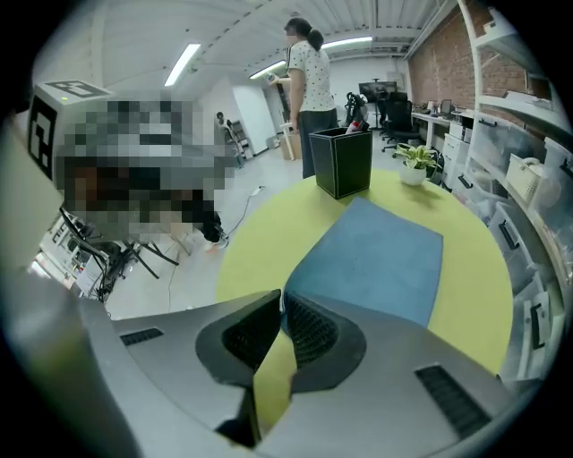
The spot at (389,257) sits 140 mm from the camera.
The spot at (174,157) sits 73 mm from the camera.
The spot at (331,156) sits 206 mm from the camera.
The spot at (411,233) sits 150 mm from the camera.
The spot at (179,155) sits 77 mm from the camera.
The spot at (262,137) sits 4303 mm from the camera.
